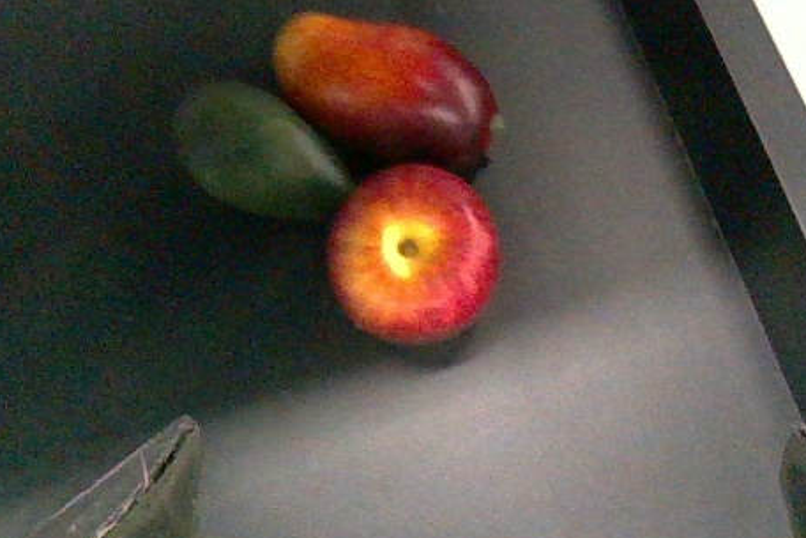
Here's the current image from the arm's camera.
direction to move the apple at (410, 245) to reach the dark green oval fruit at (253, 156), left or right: left
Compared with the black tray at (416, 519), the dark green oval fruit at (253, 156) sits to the left in the photo.
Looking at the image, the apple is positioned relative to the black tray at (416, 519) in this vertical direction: up.
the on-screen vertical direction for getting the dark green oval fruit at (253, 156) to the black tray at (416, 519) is down
